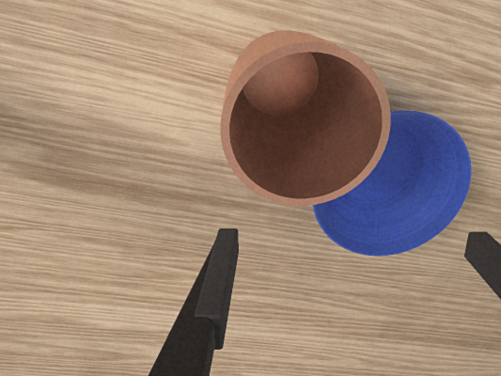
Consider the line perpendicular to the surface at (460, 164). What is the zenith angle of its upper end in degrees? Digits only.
67
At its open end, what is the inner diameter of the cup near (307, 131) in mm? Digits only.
84
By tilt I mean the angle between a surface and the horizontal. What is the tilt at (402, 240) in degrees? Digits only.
66
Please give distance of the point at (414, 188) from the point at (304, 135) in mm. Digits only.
148
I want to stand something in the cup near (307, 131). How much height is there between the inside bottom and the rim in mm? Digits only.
141
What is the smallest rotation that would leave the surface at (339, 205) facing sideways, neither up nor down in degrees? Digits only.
34
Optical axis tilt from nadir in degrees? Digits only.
28
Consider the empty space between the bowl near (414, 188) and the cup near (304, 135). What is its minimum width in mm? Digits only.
14
